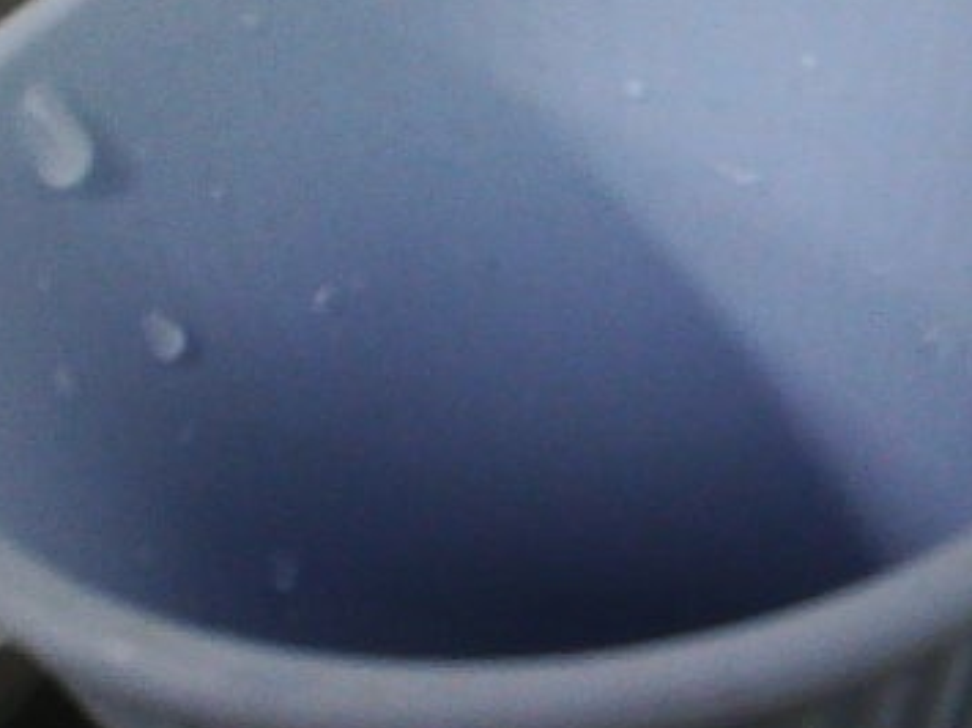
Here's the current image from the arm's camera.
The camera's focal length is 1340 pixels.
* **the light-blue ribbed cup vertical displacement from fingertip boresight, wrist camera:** Up 2.2 cm.
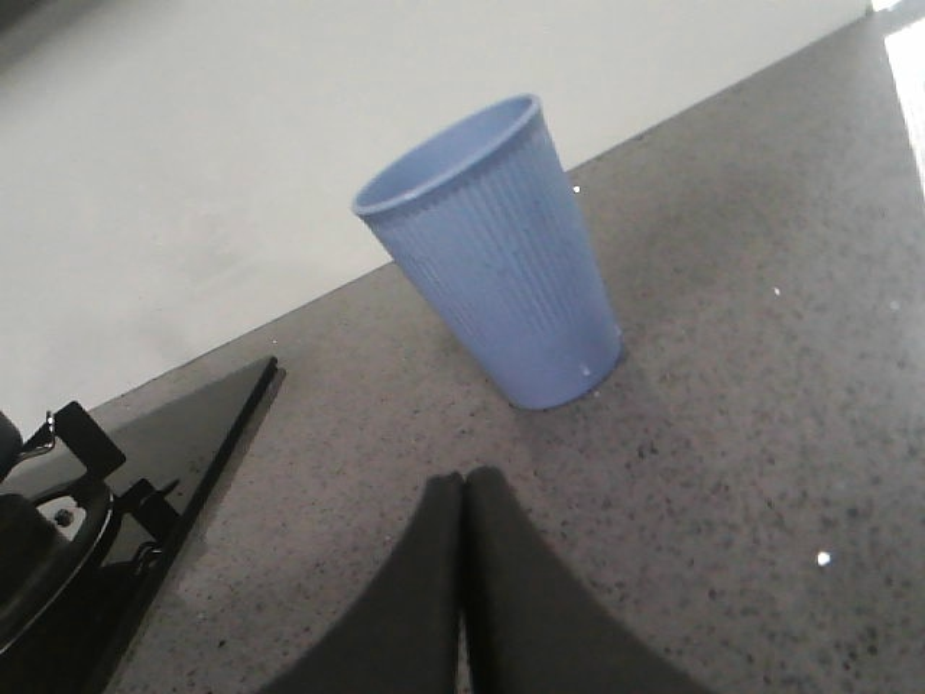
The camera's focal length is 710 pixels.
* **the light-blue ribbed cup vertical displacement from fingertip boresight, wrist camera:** Up 2.3 cm.
